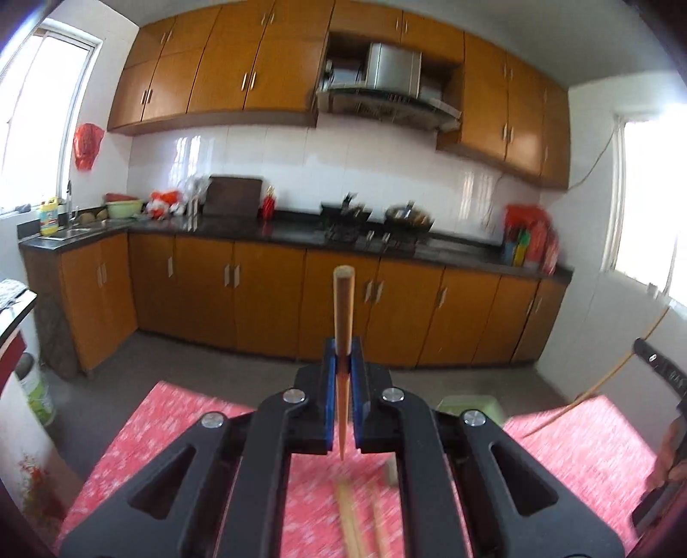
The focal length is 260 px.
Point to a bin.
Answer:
(36,391)

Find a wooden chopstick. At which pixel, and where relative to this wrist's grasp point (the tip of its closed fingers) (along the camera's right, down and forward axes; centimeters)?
(343,317), offset (0.1, -2.1, -3.4)

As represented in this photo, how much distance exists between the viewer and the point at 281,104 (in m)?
1.232

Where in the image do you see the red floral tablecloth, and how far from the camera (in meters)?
(168, 434), 0.305 meters

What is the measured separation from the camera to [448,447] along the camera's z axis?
6.4 centimetres

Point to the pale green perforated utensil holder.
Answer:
(470,406)

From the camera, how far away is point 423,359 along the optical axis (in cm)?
157.7

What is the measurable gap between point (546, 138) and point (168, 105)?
2.677 metres

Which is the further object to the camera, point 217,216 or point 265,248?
point 217,216

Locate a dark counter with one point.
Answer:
[266,229]

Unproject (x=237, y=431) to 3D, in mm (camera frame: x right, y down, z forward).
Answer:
(-32, 46, 67)

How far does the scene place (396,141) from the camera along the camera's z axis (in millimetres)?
1671

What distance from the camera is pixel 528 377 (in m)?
1.585

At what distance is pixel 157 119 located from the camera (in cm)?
118.5

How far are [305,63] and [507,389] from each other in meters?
2.451

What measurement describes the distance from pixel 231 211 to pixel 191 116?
74.3 cm

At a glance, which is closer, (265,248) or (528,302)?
(265,248)

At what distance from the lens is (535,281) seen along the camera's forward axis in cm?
143.6

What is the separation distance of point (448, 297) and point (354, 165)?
1076mm

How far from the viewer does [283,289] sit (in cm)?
136.2

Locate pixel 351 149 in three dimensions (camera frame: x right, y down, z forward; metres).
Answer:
(0.064, -0.912, 1.677)

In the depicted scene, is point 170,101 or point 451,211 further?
point 451,211
